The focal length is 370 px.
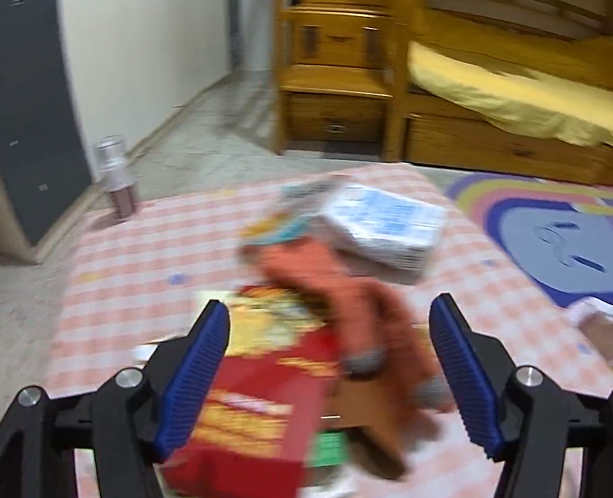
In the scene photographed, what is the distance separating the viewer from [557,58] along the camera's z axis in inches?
67.06

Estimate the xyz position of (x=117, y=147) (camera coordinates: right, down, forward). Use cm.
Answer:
(-20.8, -10.6, 35.3)

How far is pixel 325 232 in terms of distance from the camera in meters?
0.334

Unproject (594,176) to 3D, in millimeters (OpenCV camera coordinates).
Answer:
(1256, -290, 1218)

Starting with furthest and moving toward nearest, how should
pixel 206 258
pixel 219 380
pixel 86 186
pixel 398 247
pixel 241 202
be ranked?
pixel 86 186, pixel 241 202, pixel 206 258, pixel 398 247, pixel 219 380

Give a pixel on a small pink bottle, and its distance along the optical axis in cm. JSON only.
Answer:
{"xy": [118, 183], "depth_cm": 36.5}

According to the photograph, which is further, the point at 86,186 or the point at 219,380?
the point at 86,186

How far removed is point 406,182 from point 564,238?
2.977 feet

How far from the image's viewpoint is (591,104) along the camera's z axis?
1.184 meters

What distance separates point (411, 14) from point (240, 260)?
3.641ft

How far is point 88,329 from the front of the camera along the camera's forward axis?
0.272 metres

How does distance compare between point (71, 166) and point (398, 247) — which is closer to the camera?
point (398, 247)

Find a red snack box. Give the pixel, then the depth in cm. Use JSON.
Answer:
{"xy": [259, 415], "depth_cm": 17.6}

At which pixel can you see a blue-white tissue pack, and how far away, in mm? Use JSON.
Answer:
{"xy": [384, 225], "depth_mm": 324}

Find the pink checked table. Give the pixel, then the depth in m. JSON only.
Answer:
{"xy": [139, 254], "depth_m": 0.345}

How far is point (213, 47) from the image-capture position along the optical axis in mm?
1941

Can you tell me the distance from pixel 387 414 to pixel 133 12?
156.5 cm

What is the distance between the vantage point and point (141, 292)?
30.7cm

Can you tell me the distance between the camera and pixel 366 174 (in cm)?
46.4

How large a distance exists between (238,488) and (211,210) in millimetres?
309

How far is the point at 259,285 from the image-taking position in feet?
0.889

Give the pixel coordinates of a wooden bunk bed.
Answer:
(539, 82)
